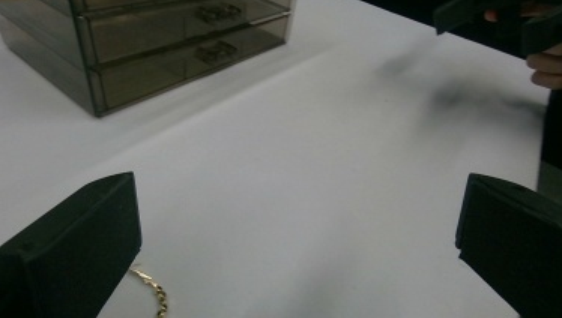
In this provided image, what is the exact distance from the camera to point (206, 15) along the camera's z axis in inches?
10.13

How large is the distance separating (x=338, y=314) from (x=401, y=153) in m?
0.151

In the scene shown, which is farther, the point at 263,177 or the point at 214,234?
the point at 263,177

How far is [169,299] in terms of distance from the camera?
15.0cm

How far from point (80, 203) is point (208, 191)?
0.134 metres

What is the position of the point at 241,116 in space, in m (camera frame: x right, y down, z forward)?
(-0.032, -0.034, 0.263)

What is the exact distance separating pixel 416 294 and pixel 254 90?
203 millimetres

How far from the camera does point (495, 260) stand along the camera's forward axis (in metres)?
0.077

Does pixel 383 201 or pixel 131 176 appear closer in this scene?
pixel 131 176

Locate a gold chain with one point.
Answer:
(161, 312)

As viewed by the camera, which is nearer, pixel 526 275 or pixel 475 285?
pixel 526 275

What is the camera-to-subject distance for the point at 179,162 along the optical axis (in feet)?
0.699

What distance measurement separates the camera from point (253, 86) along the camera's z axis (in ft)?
0.981

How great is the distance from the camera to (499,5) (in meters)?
0.295

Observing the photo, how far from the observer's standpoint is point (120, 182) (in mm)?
77

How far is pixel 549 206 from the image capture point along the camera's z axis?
2.80 inches

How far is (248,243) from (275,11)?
0.810 feet

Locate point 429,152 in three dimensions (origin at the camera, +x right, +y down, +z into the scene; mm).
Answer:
(124, -6, 277)
